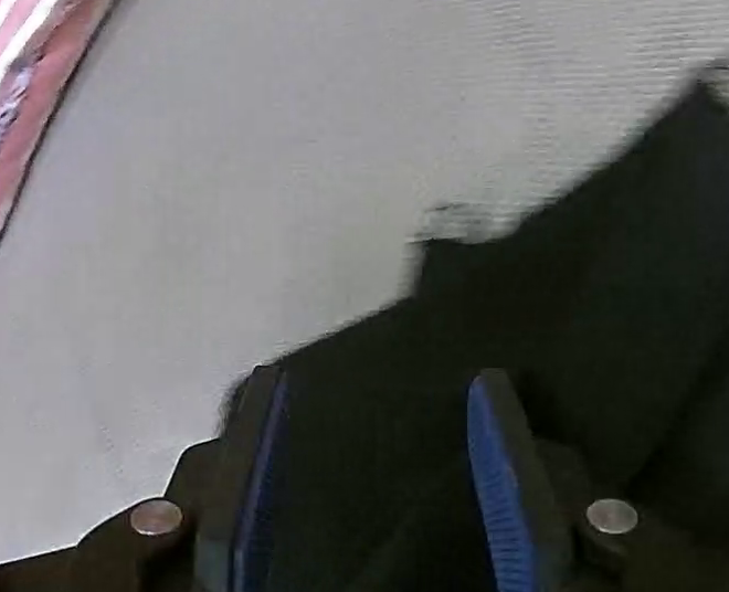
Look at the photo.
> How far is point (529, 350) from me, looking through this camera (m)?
Maybe 0.147 metres.
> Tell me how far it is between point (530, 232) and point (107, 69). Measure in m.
approx 0.295 metres
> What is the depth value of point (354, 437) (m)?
Close to 0.172 metres.
